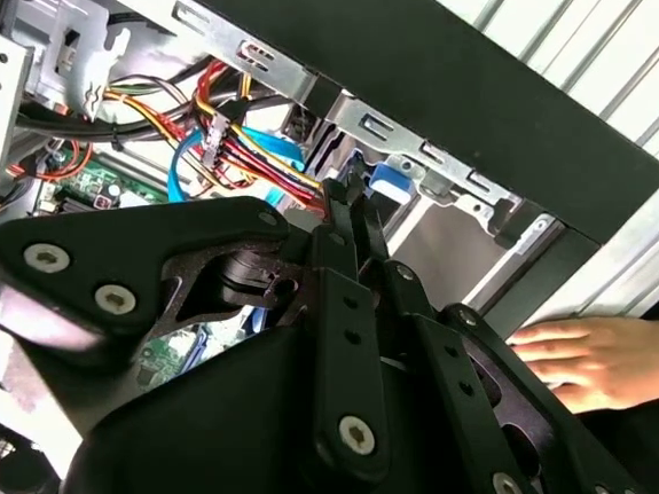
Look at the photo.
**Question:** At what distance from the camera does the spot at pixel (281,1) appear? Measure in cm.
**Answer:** It's 13.2 cm away.

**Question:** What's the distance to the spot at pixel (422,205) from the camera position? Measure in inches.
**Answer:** Maybe 7.5 in.

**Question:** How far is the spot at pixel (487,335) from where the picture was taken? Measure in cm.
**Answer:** It's roughly 11.9 cm from the lens.

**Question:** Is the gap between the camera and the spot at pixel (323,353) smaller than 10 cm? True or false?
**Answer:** True.

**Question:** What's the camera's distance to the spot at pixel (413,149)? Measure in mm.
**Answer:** Depth: 162 mm.

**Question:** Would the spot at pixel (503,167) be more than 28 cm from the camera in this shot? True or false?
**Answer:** False.

